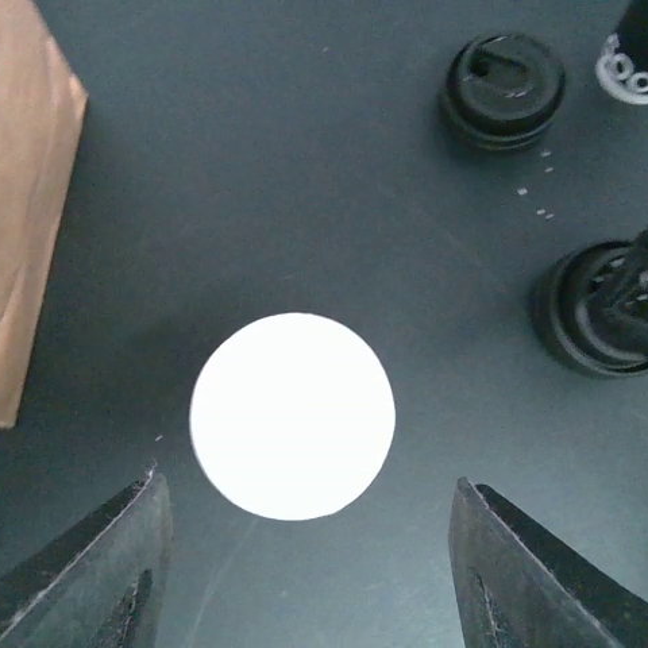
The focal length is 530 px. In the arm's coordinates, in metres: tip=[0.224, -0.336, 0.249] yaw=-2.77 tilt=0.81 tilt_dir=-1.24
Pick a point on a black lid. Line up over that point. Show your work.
Black lid: pixel (505, 80)
Spot straight below the gripper: (298, 519)
Offset right in the image ≈ 0.143 m
Offset up in the image ≈ 0.295 m
Image right, in the arm's axes = (cos(yaw), sin(yaw)) = (cos(-2.77), sin(-2.77)) = (-0.932, -0.363)
Image up, in the arm's axes = (-sin(yaw), cos(yaw)) = (0.363, -0.932)
Move = offset right * image right + offset up * image up = 0.143 * (-0.932, -0.363) + 0.295 * (0.363, -0.932) = (-0.026, -0.327) m
Target = tip + move = (0.224, -0.336) + (-0.026, -0.327) = (0.198, -0.663) m
Distance to move = sqrt((-0.026)^2 + (-0.327)^2) = 0.328 m
Lined up to begin with (within 0.02 m)? 0.328 >= 0.02, so no
